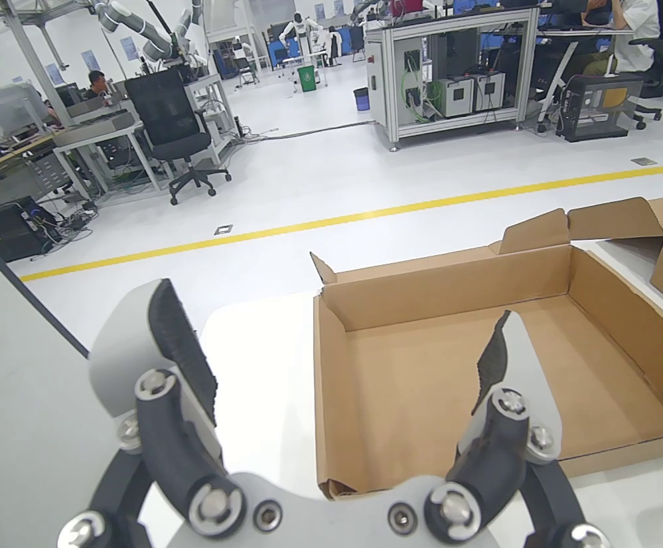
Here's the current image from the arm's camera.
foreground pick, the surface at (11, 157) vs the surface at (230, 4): The surface at (11, 157)
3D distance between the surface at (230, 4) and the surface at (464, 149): 5.39 metres
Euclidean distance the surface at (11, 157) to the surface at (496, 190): 4.19 metres
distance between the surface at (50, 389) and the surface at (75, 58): 5.09 metres
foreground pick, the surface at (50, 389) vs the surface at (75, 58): The surface at (50, 389)
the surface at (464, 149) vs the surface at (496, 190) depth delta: 0.62 metres
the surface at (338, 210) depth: 2.29 metres
